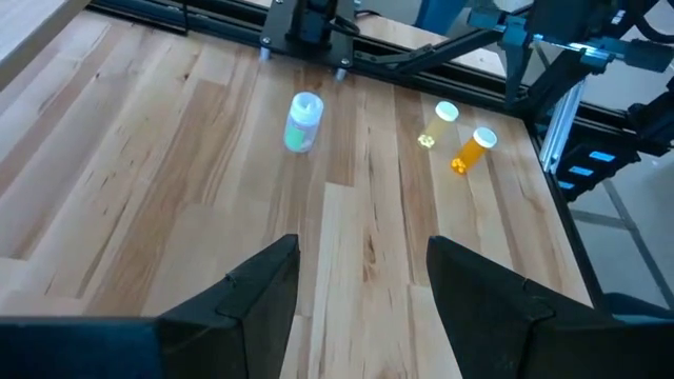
### If the small white-capped bottle at (305,114) should be pushed toward the yellow bottle at (445,116), do the fingers go on its left or right side in the camera image?
1: left
2: right
1

### Which object has less sideways clearance from the picture's right border, the yellow bottle at (445,116) or the small white-capped bottle at (305,114)?
1: the yellow bottle
2: the small white-capped bottle
1

